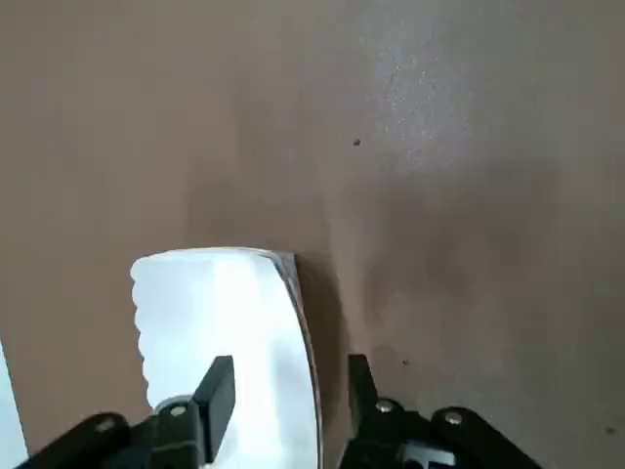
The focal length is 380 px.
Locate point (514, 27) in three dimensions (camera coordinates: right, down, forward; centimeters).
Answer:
(7.5, -7.8, 14.0)

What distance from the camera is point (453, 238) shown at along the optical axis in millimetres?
158

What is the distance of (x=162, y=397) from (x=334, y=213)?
0.384 feet

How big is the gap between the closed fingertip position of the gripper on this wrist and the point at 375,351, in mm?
43

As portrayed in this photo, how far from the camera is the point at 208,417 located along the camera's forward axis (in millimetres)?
116

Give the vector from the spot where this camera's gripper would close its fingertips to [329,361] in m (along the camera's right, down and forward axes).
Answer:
(0.016, 0.007, 0.031)

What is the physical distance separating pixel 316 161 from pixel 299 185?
0.55 inches

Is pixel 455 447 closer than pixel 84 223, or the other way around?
pixel 455 447

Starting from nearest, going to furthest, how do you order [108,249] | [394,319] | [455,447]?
[455,447]
[394,319]
[108,249]

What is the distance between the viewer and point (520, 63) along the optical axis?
140 millimetres

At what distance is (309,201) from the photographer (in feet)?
0.59

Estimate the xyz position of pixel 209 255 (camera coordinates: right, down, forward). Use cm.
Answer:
(-4.3, 0.8, 15.5)

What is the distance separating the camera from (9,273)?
0.886 ft

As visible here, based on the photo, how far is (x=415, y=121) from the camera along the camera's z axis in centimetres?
15.7

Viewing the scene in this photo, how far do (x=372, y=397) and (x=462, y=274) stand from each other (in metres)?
0.07

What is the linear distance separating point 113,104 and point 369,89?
147mm

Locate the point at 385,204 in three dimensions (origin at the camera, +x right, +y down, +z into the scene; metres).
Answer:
(0.031, -0.014, 0.166)

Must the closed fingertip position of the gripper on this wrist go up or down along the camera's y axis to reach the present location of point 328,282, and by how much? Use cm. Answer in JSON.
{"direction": "up", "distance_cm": 3.2}

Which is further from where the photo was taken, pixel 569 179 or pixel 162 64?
pixel 162 64

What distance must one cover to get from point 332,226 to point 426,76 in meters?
0.07

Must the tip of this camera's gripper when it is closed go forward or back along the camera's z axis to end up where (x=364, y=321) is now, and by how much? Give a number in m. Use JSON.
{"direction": "forward", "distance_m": 0.022}

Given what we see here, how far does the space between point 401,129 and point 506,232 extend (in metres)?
0.06

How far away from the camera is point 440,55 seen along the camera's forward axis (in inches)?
5.90

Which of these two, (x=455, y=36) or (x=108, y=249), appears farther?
(x=108, y=249)

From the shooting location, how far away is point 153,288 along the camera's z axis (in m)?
0.17

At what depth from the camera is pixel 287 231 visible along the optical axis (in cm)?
18.5

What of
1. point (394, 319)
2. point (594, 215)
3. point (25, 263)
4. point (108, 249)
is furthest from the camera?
point (25, 263)
